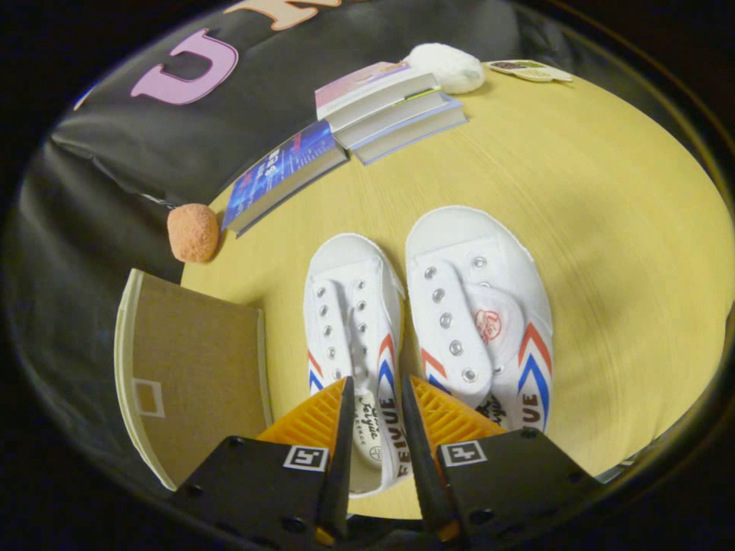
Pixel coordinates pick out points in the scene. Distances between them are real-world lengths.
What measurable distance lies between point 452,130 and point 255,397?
18.06 inches

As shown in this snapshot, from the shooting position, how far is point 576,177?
0.534 ft

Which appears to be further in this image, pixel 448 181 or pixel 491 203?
pixel 448 181

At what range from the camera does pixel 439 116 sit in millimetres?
256

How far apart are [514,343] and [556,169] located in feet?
0.69

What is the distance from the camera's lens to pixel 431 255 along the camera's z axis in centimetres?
16.0

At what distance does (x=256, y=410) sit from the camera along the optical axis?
235mm

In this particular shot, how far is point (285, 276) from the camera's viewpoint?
1.045ft

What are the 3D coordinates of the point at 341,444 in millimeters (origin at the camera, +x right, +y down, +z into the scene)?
(-11, 74, 75)

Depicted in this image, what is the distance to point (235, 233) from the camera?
451mm

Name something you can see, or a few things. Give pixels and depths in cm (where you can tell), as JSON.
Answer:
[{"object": "small card", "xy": [531, 71]}, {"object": "orange fuzzy ball", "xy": [192, 232], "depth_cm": 41.8}, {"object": "yellow table", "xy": [609, 229]}, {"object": "blue book", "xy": [284, 172], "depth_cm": 36.0}, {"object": "brown storage box", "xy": [196, 367], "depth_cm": 19.5}]

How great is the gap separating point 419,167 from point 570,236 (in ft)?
0.61

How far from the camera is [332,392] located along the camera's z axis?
0.12m

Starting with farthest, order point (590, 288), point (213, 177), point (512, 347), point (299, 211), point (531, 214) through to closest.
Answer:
1. point (213, 177)
2. point (299, 211)
3. point (531, 214)
4. point (590, 288)
5. point (512, 347)

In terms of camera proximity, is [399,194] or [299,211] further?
[299,211]

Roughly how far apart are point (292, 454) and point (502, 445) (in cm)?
7.1

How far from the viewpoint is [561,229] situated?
0.16 metres

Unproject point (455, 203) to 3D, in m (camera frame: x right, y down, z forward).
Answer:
(0.084, -0.081, 0.225)
